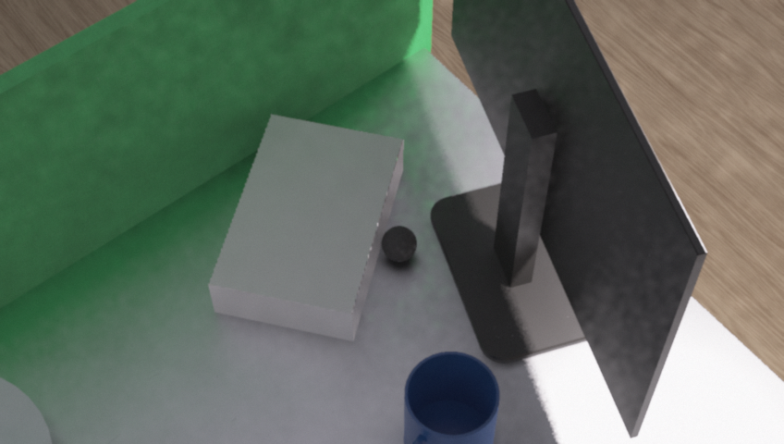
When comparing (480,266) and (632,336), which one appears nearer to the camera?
(632,336)

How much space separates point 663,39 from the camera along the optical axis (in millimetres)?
2478

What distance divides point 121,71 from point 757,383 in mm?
733

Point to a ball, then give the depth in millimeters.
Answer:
[398,243], 1413 millimeters

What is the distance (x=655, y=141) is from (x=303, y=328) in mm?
1143

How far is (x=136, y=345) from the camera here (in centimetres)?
138.6

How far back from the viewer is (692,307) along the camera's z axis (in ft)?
4.625

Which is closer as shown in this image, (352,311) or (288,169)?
(352,311)

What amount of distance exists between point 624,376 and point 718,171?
3.945ft

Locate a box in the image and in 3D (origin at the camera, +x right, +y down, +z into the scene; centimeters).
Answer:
(308, 228), at (-9.1, 0.7, 139.7)

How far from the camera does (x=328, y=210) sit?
4.625 feet

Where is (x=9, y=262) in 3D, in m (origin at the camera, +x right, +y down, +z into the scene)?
(-0.406, 0.043, 1.367)

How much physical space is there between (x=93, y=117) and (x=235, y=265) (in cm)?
21.6

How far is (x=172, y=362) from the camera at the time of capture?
137.4 cm

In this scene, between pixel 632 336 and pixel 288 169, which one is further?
pixel 288 169

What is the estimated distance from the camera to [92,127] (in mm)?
1307

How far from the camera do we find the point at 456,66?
2442 millimetres

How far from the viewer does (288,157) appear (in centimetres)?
144.9

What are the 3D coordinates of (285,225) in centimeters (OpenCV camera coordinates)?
(-11.6, 0.4, 139.9)
